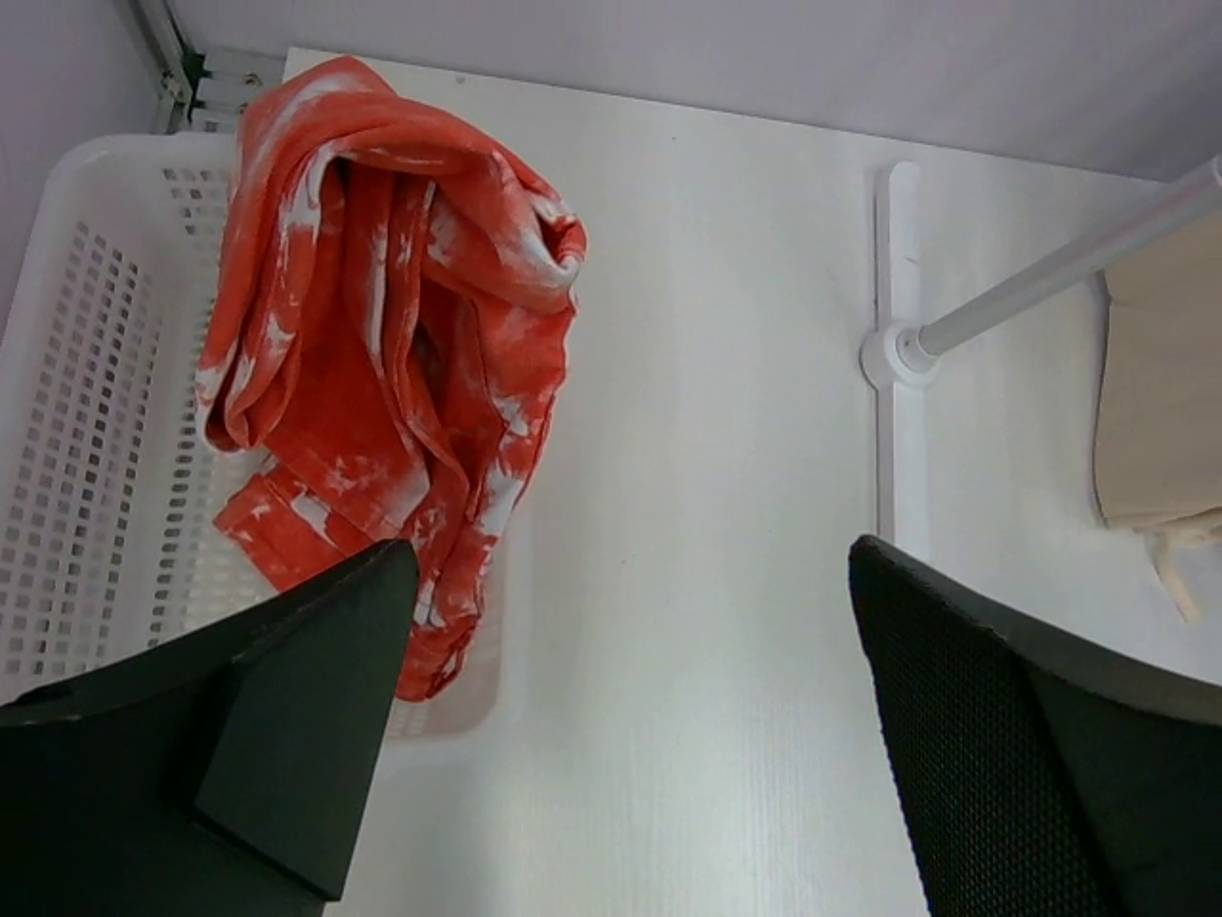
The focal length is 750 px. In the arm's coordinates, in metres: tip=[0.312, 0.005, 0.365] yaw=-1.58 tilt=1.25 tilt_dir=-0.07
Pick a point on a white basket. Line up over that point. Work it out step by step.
White basket: at (117, 564)
Where the gripper would land: (531, 674)
Offset right in the image ≈ -0.239 m
Offset up in the image ≈ 0.062 m
Image right, in the arm's axes = (cos(yaw), sin(yaw)) = (cos(-1.58), sin(-1.58)) = (-0.009, -1.000)
Image up, in the arm's axes = (-sin(yaw), cos(yaw)) = (1.000, -0.009)
Move = offset right * image right + offset up * image up = -0.239 * (-0.009, -1.000) + 0.062 * (1.000, -0.009) = (0.064, 0.238) m
New position = tip + move = (0.312, 0.005) + (0.064, 0.238) = (0.376, 0.243) m
Distance to move = sqrt(0.064^2 + 0.238^2) = 0.246 m
Lined up before the move (within 0.02 m)? 0.246 >= 0.02, so no
